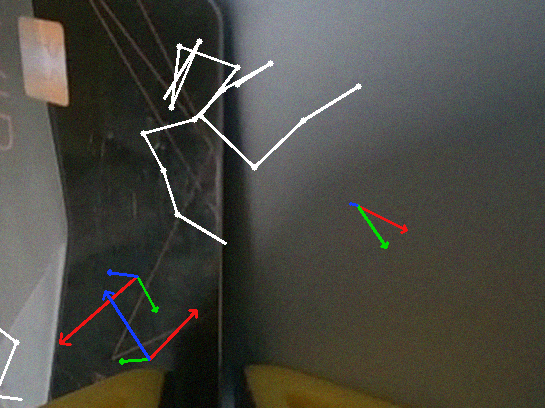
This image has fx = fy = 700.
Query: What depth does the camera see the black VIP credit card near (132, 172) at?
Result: 93 mm
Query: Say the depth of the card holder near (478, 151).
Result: 70 mm
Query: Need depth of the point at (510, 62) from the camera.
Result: 65 mm
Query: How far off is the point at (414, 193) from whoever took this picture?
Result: 76 mm
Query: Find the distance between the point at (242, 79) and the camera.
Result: 82 mm
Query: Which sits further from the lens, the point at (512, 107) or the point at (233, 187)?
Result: the point at (233, 187)
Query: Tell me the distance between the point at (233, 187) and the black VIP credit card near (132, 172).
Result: 15 mm
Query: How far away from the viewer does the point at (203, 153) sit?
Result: 87 mm
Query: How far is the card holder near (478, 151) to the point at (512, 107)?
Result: 6 mm
